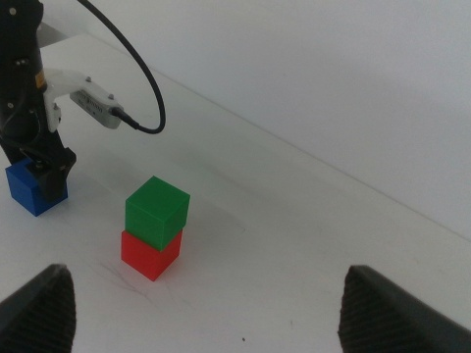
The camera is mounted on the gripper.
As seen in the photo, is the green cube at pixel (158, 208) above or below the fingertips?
Above
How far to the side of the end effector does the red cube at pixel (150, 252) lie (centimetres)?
Left 5 cm
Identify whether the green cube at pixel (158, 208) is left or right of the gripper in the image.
Left
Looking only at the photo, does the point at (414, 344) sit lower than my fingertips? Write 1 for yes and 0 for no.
1
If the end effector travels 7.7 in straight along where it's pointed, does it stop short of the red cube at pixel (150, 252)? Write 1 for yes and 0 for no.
1
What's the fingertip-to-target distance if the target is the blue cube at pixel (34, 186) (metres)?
Approximately 0.44 m
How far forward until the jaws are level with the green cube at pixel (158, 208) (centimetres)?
Approximately 31 cm
